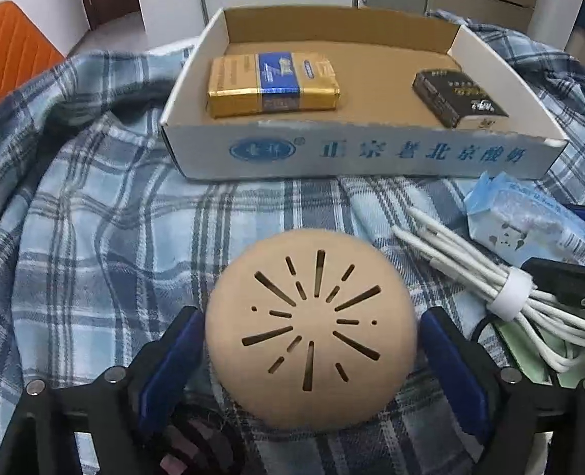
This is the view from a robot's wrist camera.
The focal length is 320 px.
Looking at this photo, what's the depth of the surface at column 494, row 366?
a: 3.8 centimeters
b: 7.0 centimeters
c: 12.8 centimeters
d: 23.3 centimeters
b
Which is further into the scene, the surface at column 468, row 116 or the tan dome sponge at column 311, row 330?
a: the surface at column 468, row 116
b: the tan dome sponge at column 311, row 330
a
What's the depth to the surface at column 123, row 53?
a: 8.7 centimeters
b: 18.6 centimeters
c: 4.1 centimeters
b
